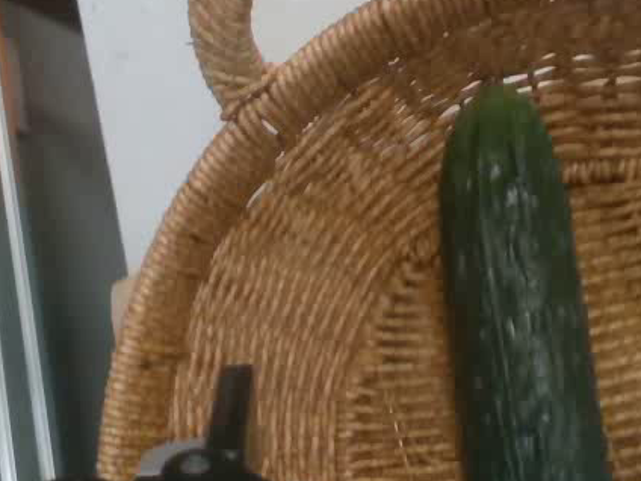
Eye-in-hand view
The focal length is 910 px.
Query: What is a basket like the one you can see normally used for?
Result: It is normally used for holding or carrying things such as food or household items.
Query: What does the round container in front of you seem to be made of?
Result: It seems to be made of woven wicker or a similar natural fibre.
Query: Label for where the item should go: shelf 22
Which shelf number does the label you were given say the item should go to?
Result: Shelf 22
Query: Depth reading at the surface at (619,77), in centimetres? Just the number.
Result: 25.8
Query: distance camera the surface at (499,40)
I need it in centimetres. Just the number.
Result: 26.2
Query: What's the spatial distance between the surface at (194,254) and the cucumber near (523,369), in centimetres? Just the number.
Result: 10.8
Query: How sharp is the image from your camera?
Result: The image is rather soft and slightly blurry, especially near the bottom edge.
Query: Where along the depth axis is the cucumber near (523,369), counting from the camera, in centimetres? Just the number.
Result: 22.0
